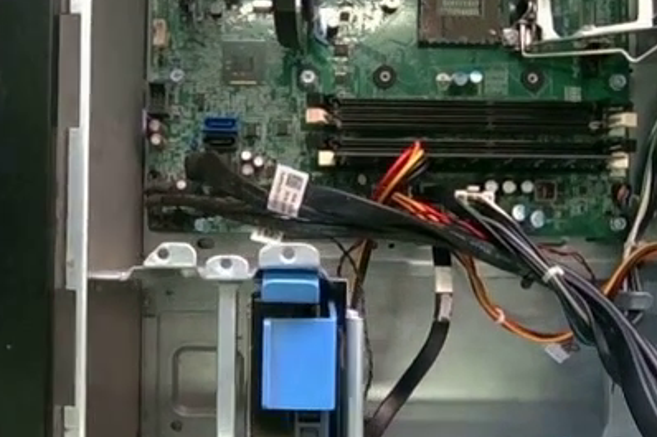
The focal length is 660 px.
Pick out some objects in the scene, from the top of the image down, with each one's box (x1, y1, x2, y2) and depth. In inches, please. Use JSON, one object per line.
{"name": "black ram slot", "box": [328, 99, 603, 134], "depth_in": 12.7}
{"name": "black ram slot", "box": [337, 114, 601, 137], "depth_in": 12.8}
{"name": "black ram slot", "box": [332, 137, 619, 162], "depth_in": 12.6}
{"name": "orange wire", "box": [375, 142, 424, 203], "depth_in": 10.5}
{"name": "orange wire", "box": [391, 195, 487, 239], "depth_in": 10.9}

